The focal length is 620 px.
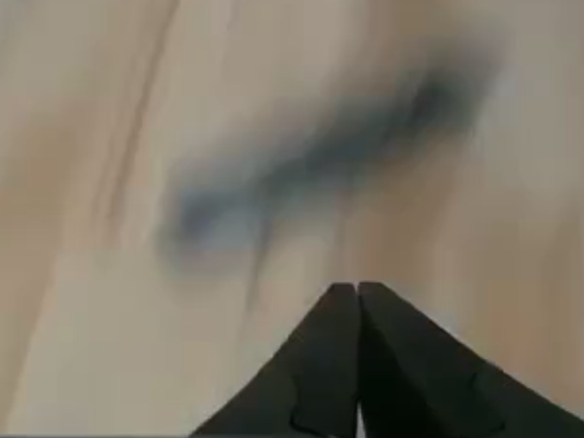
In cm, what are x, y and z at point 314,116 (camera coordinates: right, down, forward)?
(0.8, -3.6, 21.7)

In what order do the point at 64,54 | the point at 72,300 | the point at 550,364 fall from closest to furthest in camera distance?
1. the point at 550,364
2. the point at 72,300
3. the point at 64,54

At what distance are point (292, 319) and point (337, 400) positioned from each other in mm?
131

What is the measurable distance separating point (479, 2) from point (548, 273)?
4.04 inches

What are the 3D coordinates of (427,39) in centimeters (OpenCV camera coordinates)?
(4.9, -6.5, 22.1)

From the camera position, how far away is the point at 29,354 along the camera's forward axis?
201mm

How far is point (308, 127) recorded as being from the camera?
215mm

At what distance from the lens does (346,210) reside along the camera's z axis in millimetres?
204

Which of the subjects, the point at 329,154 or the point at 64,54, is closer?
the point at 329,154

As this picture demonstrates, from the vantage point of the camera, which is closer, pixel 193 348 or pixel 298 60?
pixel 193 348

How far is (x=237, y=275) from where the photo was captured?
0.201 m

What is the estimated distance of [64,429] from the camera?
192 mm

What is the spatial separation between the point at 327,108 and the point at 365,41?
0.030 meters

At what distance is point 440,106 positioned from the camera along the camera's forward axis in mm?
212

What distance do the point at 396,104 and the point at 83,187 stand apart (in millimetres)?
113

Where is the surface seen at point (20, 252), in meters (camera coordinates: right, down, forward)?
(-0.092, 0.011, 0.213)

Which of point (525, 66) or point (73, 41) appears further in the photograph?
point (73, 41)

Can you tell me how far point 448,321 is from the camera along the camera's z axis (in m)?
0.189

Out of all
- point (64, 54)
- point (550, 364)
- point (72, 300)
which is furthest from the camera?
point (64, 54)

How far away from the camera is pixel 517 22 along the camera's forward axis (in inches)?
8.63

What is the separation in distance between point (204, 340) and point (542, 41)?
15.5 cm

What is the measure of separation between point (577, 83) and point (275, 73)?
0.344 feet

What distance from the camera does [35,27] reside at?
244mm
